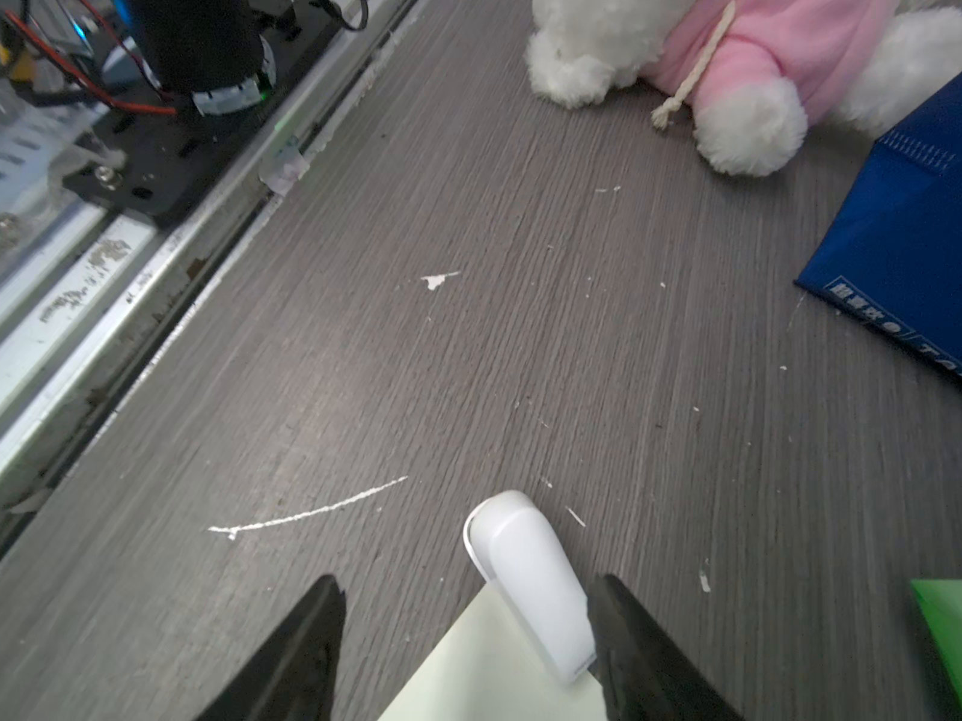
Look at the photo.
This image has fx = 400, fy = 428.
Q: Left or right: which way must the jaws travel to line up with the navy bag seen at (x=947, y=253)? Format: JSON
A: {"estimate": "right"}
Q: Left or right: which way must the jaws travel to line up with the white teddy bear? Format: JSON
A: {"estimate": "right"}
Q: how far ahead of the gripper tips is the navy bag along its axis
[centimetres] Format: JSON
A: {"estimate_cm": 10.6}
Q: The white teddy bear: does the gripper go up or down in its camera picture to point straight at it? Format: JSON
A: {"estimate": "up"}
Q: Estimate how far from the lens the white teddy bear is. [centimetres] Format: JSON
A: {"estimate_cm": 21.7}
